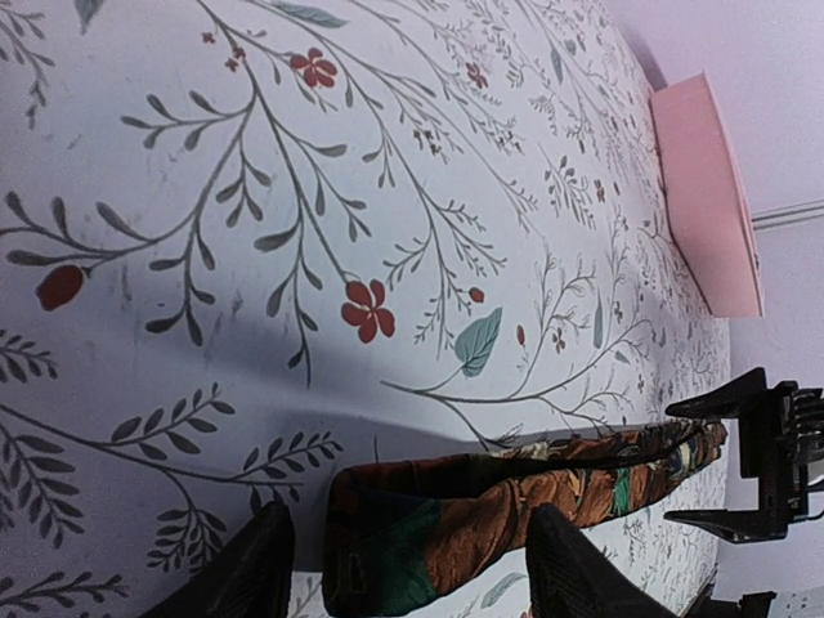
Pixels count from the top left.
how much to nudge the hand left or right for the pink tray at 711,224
11.7 in right
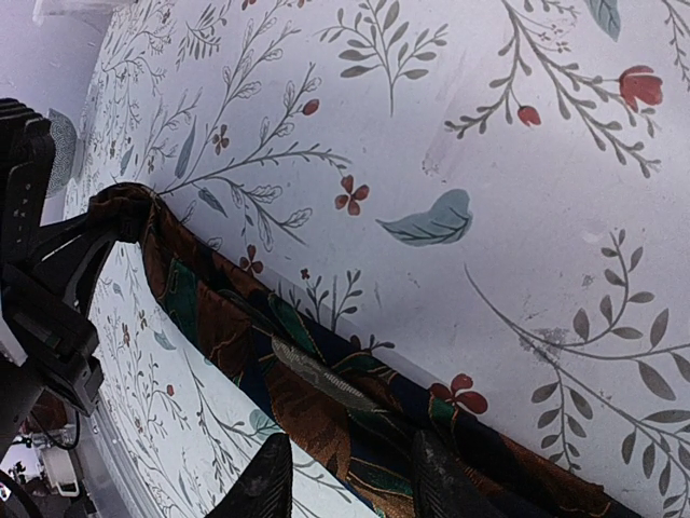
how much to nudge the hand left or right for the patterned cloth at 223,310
1.9 in left
